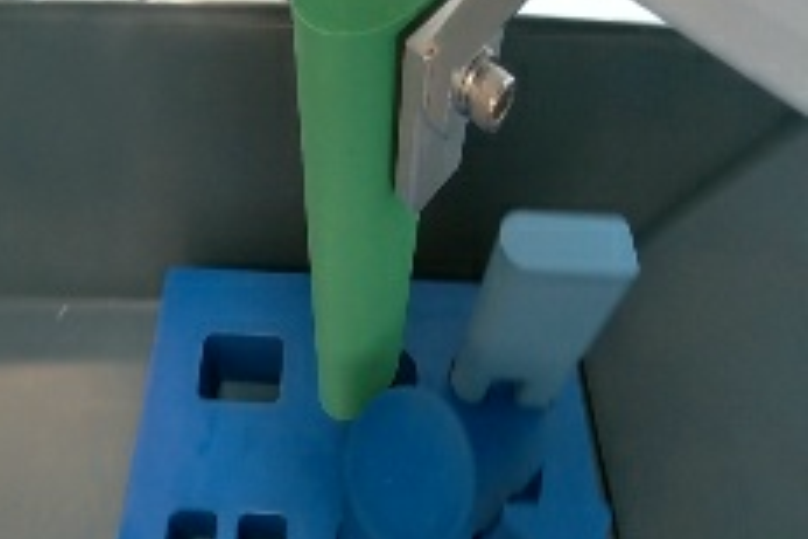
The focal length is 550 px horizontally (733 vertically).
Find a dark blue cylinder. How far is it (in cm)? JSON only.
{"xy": [407, 456], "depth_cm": 17.2}
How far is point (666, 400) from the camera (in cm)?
30.5
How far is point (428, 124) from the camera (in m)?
0.126
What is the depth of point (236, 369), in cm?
32.6
